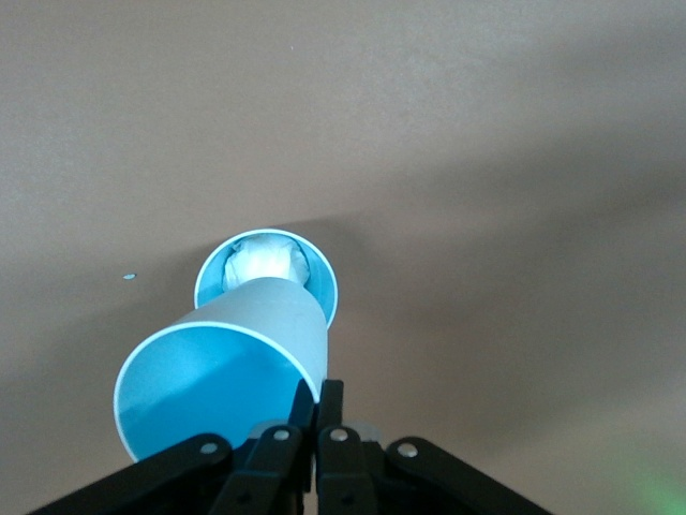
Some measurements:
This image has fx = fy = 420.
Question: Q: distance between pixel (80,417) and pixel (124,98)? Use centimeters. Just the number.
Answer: 22.8

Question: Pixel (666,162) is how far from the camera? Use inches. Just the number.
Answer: 13.5

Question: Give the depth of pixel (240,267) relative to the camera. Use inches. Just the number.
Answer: 11.4

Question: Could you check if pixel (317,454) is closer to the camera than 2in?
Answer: no

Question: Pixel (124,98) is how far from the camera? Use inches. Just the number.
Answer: 10.3

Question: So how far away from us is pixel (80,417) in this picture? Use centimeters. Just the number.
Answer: 30.1

